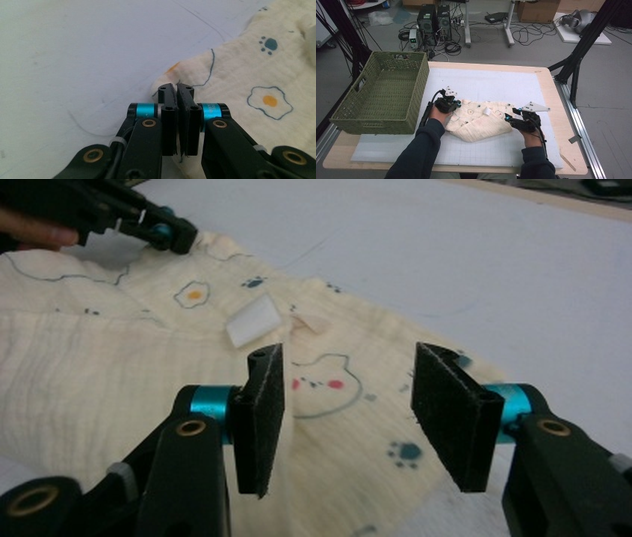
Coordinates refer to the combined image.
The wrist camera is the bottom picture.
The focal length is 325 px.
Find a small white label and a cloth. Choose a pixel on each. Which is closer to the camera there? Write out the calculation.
Small white label: at (253, 325), depth ~ 19.6 cm
Cloth: at (112, 386), depth ~ 17.6 cm
Depths: 17.6 < 19.6
Closer to the camera: cloth
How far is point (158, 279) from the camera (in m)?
0.26
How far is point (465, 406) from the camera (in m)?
0.07
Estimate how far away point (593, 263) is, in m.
0.24
